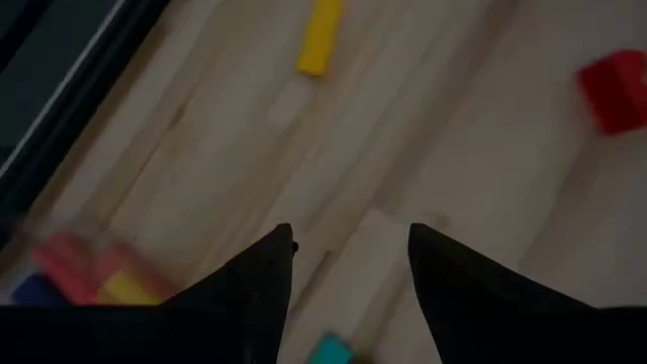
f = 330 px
Query: Were the long yellow block at (327, 15) and the red block at (612, 79) swapped, would the camera then see the red block at (612, 79) to the left or right of the long yellow block at (327, 15)?
Result: Left.
Query: A point one quarter of the way from the long yellow block at (327, 15) toward the red block at (612, 79) lies on which side of the long yellow block at (327, 15), left or right?
Result: Right.
